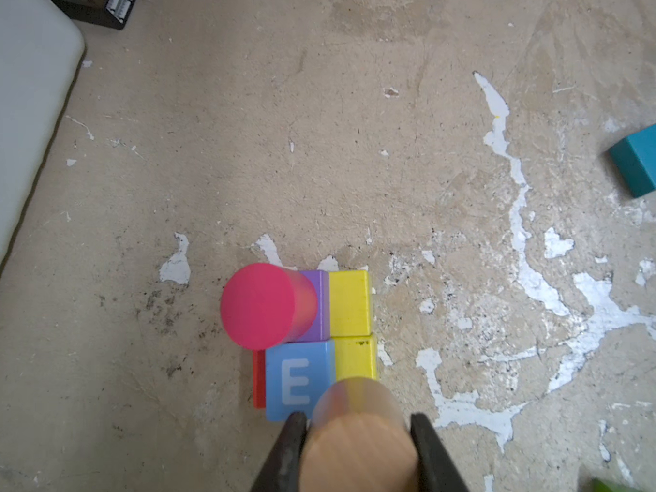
range to the point at (44, 120)	9.3 inches
shallower of the point at (151, 288) and the point at (633, 342)	The point at (633, 342)
the point at (254, 100) depth (from camera)	8.8 inches
measured depth of the point at (421, 231)	7.3 inches
